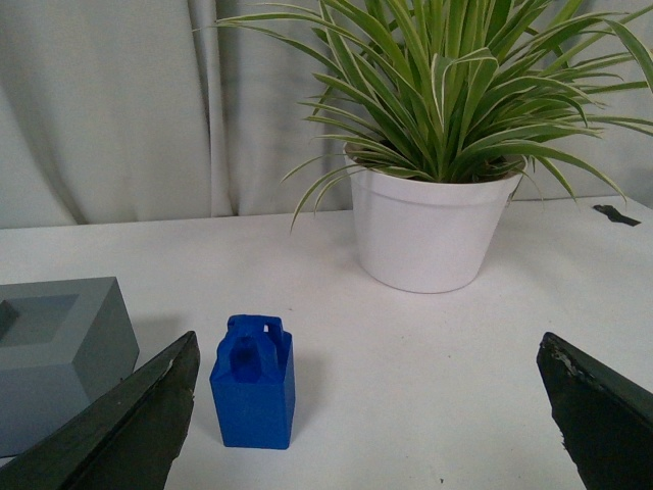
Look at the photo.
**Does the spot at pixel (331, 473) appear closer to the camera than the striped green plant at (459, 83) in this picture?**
yes

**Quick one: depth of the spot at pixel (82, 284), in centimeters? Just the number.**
30.5

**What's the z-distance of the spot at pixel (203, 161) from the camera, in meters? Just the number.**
0.529

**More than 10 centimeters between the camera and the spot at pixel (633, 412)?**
no

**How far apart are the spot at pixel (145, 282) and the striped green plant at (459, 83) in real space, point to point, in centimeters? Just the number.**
37.3

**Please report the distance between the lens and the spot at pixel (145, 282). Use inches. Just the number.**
17.7

